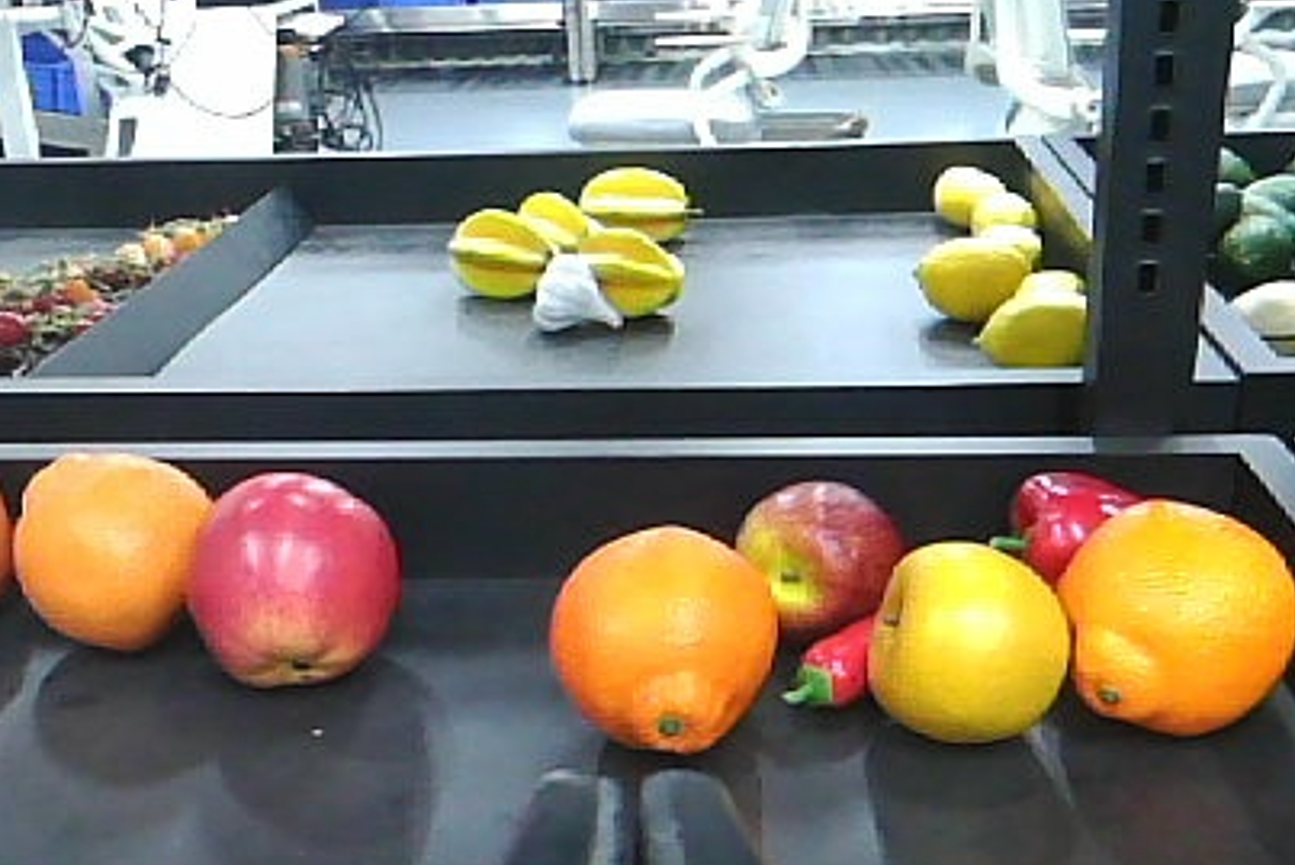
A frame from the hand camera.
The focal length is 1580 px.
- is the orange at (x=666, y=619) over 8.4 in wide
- no
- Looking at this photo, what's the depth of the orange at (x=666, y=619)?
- 64.3 cm
